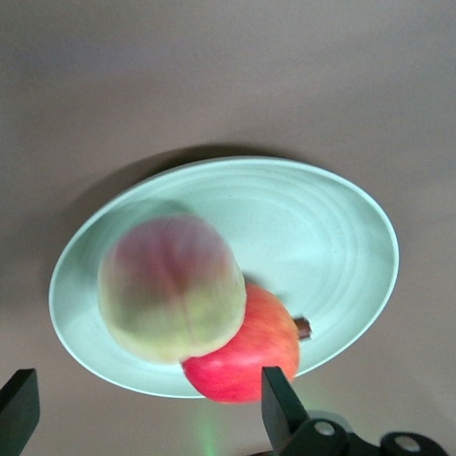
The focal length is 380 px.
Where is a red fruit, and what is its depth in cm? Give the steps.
Pixel: (252, 349)
Endpoints: (213, 400), (286, 311)
Size in the image = √((286 − 213)² + (400 − 311)²) = 115 px
Actual size ≈ 7.2 cm
Depth = focal length × actual size / size in the image = 380 × 7.2 / 115 = 23.8 cm
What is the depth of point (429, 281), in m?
0.295
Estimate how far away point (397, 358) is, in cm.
36.3
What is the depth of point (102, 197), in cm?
22.3
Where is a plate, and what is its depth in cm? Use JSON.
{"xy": [320, 236], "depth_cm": 24.5}
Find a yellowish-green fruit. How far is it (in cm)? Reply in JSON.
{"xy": [171, 290], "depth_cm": 18.7}
